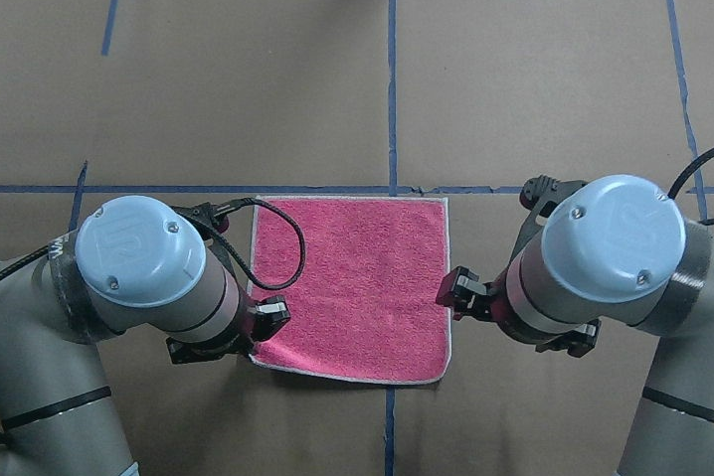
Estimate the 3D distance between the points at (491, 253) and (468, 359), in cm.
13.7
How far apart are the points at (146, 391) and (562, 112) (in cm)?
63.6
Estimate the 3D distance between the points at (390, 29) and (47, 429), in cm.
71.3
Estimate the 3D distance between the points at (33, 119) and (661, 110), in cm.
84.6
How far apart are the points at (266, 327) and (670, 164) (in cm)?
56.3
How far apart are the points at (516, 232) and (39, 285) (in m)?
0.560
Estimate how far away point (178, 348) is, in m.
0.690
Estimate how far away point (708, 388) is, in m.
0.435
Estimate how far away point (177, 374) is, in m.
0.812
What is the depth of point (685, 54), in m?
0.975
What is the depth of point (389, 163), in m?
0.908
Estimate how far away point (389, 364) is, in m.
0.814
